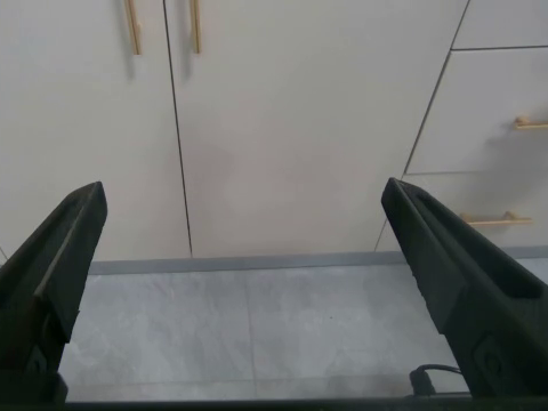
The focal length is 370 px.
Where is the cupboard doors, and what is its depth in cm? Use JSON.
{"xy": [289, 114], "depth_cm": 61.6}
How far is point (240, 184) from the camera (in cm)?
71.4
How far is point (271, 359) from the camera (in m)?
0.804
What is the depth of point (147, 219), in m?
0.765
